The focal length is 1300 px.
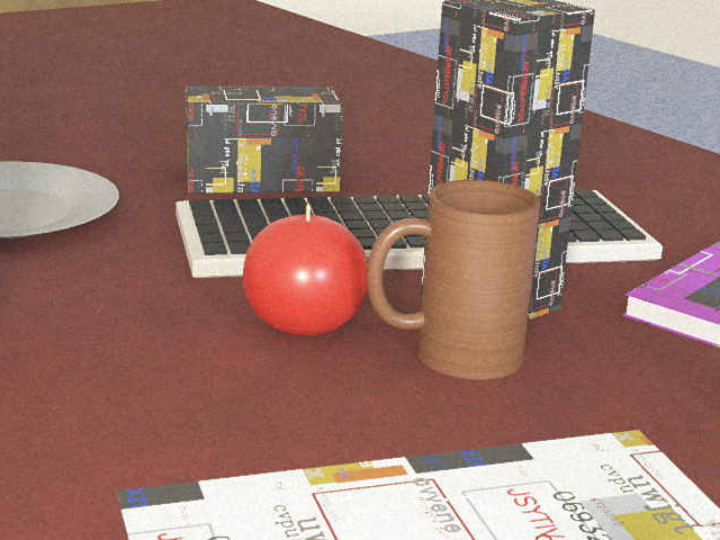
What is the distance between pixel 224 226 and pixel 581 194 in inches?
12.19

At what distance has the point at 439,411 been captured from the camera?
29.71 inches

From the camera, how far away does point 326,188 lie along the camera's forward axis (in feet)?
3.645

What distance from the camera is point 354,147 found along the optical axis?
123.8 cm

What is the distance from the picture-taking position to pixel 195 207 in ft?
3.314

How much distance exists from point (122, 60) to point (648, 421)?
0.950 meters

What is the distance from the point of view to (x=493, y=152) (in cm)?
81.9

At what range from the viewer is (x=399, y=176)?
1164mm

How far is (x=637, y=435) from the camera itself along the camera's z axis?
0.739m

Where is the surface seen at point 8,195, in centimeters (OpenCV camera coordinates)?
(-28.6, -6.1, 105.3)

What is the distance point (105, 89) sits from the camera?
139.6 cm

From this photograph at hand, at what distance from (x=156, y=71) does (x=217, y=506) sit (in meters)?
0.916

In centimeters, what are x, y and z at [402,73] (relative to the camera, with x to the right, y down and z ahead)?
(5.0, -23.1, 152.9)

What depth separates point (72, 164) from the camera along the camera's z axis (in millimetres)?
1148

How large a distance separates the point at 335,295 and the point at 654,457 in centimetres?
21.6

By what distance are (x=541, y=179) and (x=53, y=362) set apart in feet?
1.082

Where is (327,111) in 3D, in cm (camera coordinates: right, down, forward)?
(-2.7, -13.2, 108.5)
